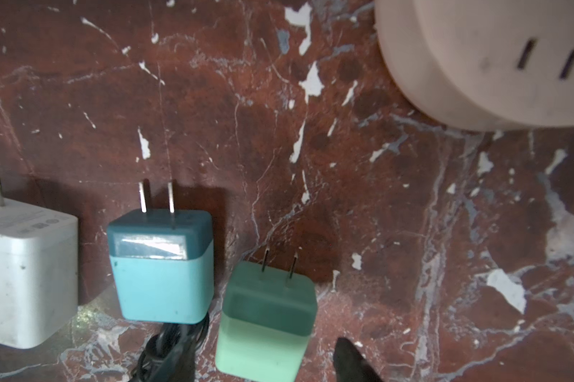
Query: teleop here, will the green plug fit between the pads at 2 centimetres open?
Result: No
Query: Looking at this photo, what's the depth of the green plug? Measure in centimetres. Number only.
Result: 10.4
